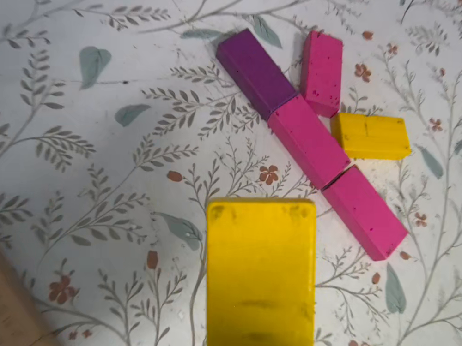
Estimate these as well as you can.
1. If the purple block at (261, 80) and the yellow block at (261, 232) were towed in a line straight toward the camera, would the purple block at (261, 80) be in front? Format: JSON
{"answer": "no"}
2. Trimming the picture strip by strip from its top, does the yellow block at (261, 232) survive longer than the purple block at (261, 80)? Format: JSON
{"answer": "yes"}
